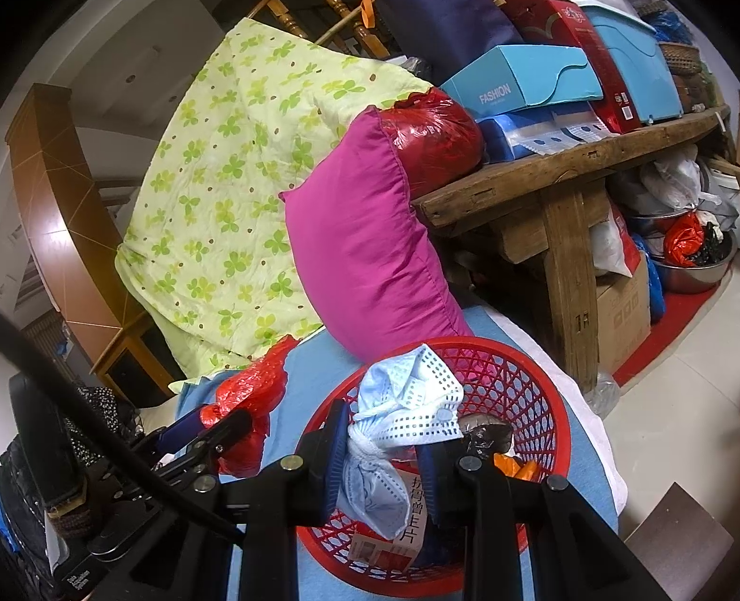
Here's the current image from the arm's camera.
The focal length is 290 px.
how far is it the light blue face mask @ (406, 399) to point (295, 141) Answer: 75.3 cm
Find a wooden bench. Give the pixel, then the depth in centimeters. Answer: (563, 185), 36.5 cm
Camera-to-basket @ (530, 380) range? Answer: 20.7 cm
